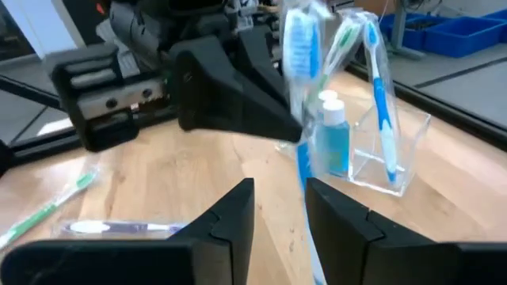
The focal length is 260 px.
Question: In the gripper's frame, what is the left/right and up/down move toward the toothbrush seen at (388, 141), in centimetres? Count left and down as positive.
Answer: -14.1, 4.4

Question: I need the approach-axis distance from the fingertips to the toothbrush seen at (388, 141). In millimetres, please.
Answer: 177

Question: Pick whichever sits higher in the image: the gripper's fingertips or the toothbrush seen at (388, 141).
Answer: the toothbrush seen at (388, 141)

